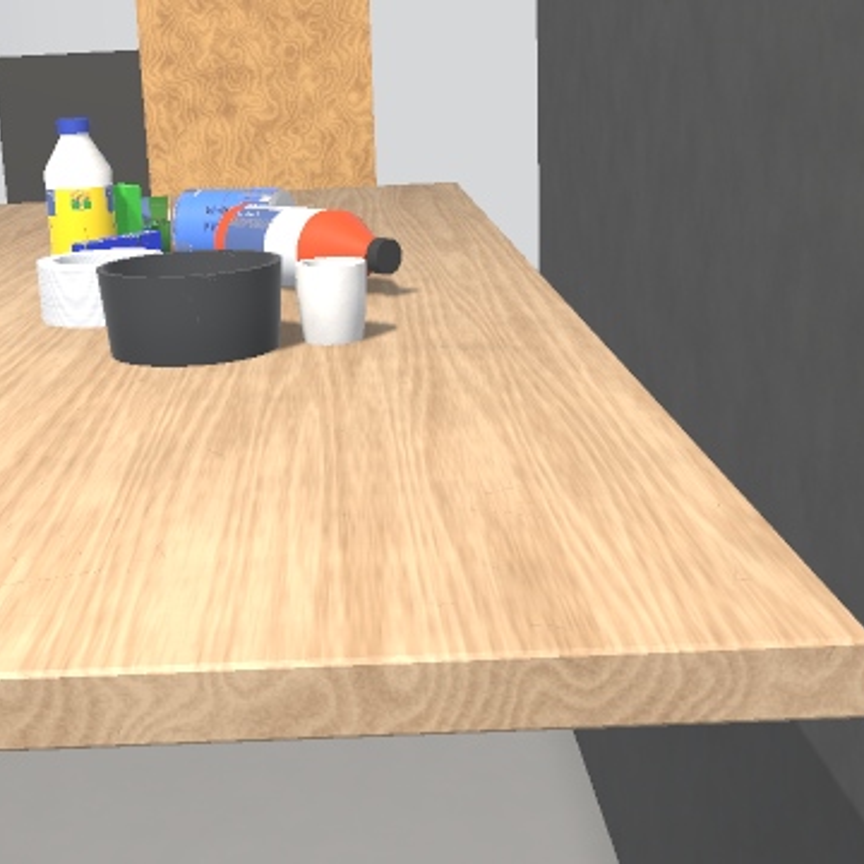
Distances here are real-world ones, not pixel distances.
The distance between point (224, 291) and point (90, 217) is 15.8 in.
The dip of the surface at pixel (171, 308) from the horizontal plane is 85°.
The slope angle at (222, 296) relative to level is 85°.
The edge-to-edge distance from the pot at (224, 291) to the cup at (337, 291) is 0.4 in.
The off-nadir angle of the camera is 75°.
